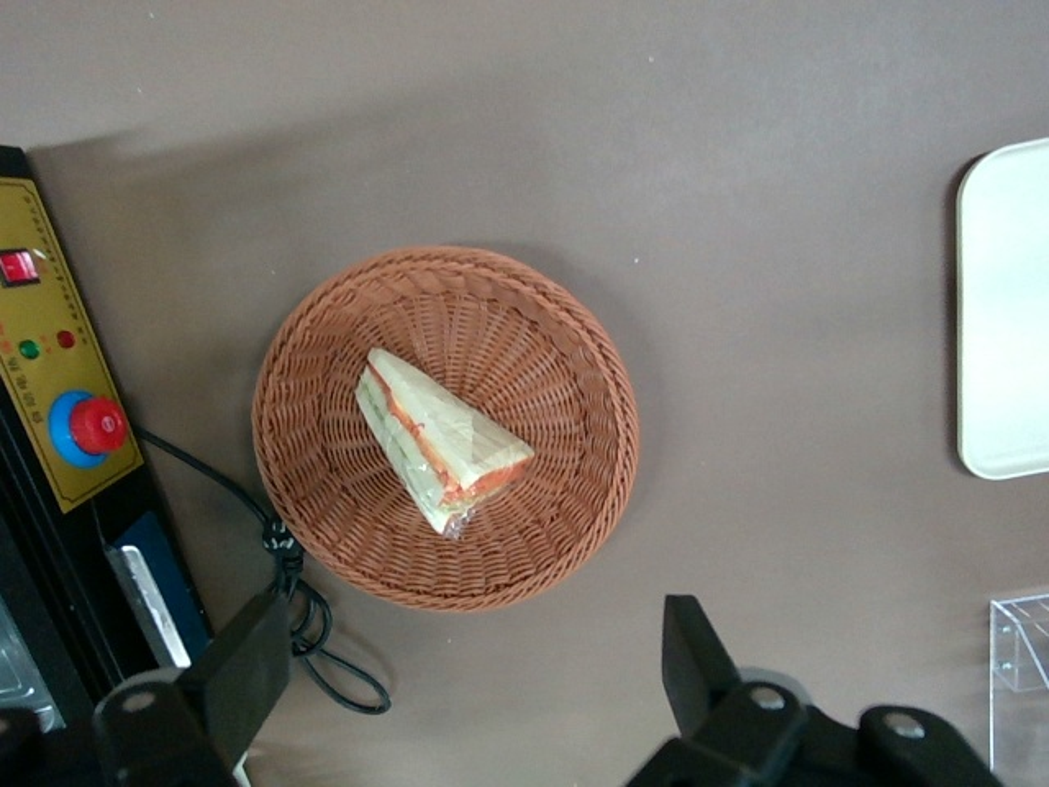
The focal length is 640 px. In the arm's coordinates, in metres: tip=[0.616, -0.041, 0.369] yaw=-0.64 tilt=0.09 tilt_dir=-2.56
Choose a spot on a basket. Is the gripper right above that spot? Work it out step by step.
Basket: pixel (500, 335)
Spot straight below the gripper: (524, 356)
Error right in the picture ≈ -0.018 m
Error up in the picture ≈ 0.018 m
Picture right, in the arm's axes = (cos(yaw), sin(yaw)) = (cos(-0.64), sin(-0.64)) = (0.802, -0.597)
Picture up, in the arm's axes = (-sin(yaw), cos(yaw)) = (0.597, 0.802)
Move = error right × picture right + error up × picture up = -0.018 × (0.802, -0.597) + 0.018 × (0.597, 0.802) = (-0.004, 0.025) m
Target = tip + move = (0.616, -0.041) + (-0.004, 0.025) = (0.612, -0.016) m
Distance to move = √((-0.004)² + 0.025²) = 0.025 m
Lined up (within 0.02 m)? 0.025 ≥ 0.02, so no
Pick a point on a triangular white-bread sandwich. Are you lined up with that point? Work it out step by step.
Triangular white-bread sandwich: pixel (453, 458)
Spot straight below the gripper: (524, 356)
Error right in the picture ≈ -0.044 m
Error up in the picture ≈ -0.049 m
Picture right, in the arm's axes = (cos(yaw), sin(yaw)) = (cos(-0.64), sin(-0.64)) = (0.802, -0.597)
Picture up, in the arm's axes = (-sin(yaw), cos(yaw)) = (0.597, 0.802)
Move = error right × picture right + error up × picture up = -0.044 × (0.802, -0.597) + (-0.049) × (0.597, 0.802) = (-0.065, -0.013) m
Target = tip + move = (0.616, -0.041) + (-0.065, -0.013) = (0.551, -0.054) m
Distance to move = √((-0.065)² + (-0.013)²) = 0.066 m
Lined up (within 0.02 m)? 0.066 ≥ 0.02, so no
